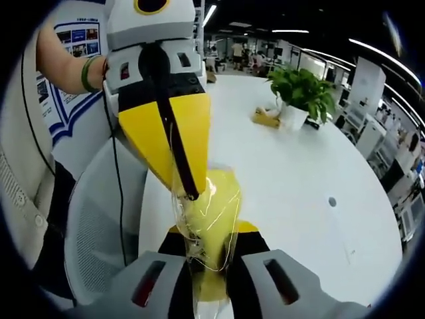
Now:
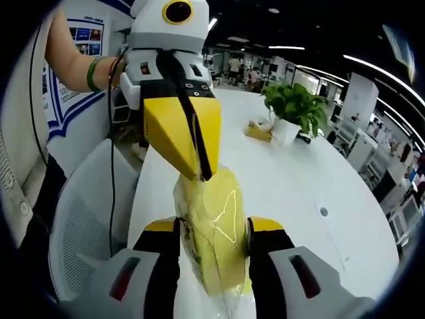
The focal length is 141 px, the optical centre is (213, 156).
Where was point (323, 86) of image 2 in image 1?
[329, 70]
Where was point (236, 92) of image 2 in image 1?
[241, 77]
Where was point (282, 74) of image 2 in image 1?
[288, 57]
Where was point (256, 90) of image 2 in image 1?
[262, 74]
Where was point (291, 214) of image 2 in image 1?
[298, 205]
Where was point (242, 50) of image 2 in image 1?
[245, 34]
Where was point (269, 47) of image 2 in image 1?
[272, 31]
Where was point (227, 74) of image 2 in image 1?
[232, 59]
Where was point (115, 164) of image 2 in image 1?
[120, 163]
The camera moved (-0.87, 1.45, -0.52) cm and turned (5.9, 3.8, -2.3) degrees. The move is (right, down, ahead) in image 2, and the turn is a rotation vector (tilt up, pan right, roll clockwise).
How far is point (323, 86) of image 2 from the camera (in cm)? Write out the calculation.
Match in image 1: (329, 70)
Lens distortion: too large to triangulate
Depth by eye ≈ 371.4 cm
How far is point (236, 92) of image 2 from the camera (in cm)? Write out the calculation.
Match in image 1: (241, 77)
Lens distortion: too large to triangulate
Depth by eye ≈ 159.0 cm
